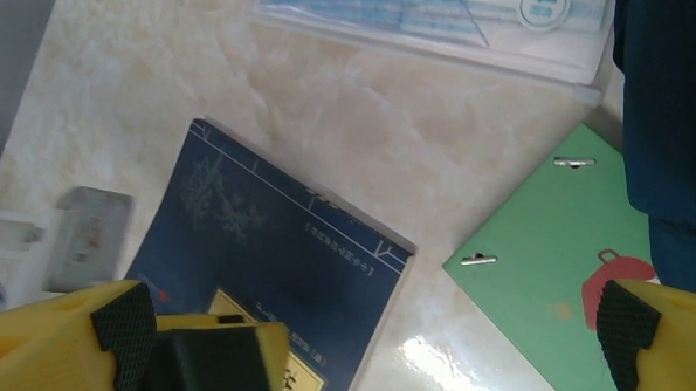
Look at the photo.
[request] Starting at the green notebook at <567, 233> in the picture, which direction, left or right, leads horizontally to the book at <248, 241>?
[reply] left
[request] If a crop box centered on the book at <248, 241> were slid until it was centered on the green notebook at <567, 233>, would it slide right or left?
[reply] right
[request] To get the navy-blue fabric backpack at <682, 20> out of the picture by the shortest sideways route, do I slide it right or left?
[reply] right
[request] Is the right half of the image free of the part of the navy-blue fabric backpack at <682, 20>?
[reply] no
